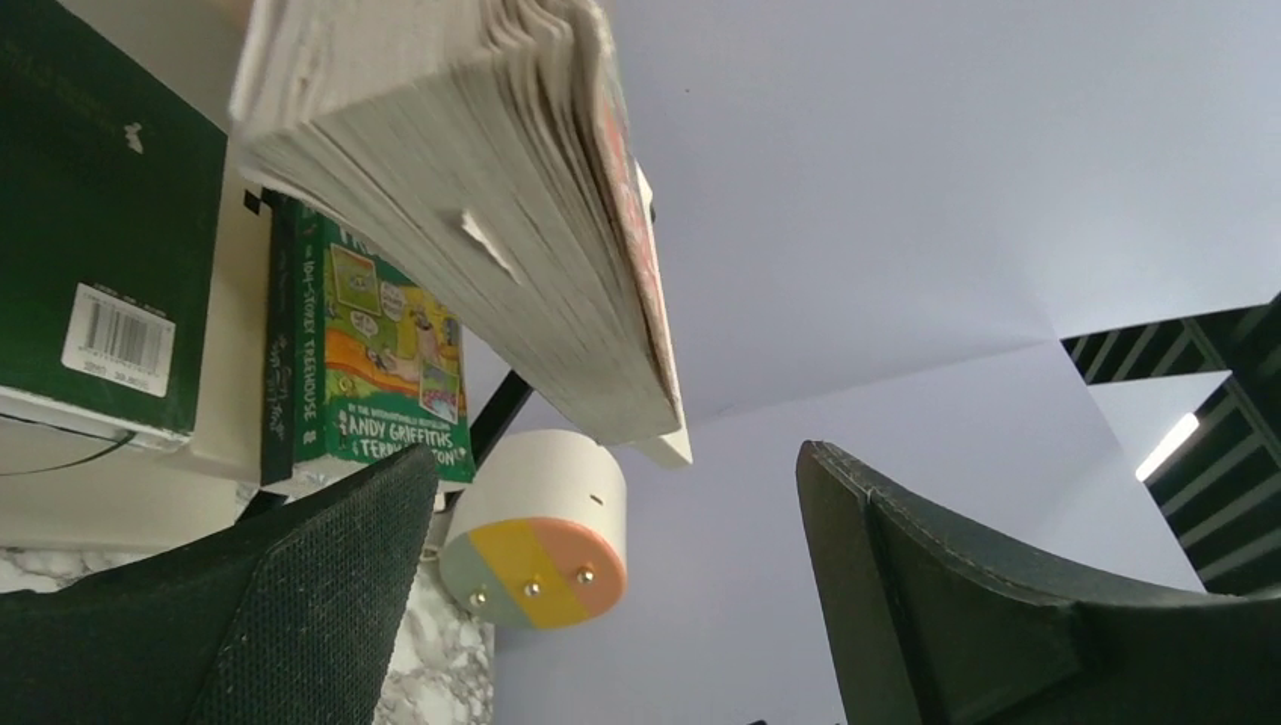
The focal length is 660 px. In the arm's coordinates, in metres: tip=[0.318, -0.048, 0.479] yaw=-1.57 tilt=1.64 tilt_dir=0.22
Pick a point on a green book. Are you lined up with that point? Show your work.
Green book: at (114, 151)
Where the gripper would land if lowered straight down: (8, 596)
Error right in the picture ~ -0.081 m, ignoring height (the point only appears right of the landing spot because of the viewpoint)
Error up in the picture ~ 0.142 m
Picture right, in the arm's axes = (cos(yaw), sin(yaw)) = (cos(-1.57), sin(-1.57)) = (0.001, -1.000)
Picture up, in the arm's axes = (-sin(yaw), cos(yaw)) = (1.000, 0.001)
Move = error right * picture right + error up * picture up = -0.081 * (0.001, -1.000) + 0.142 * (1.000, 0.001) = (0.142, 0.081) m
Target = tip + move = (0.318, -0.048) + (0.142, 0.081) = (0.460, 0.033) m
Distance to move = sqrt(0.142**2 + 0.081**2) = 0.163 m
Lined up (within 0.02 m)? 0.163 >= 0.02, so no
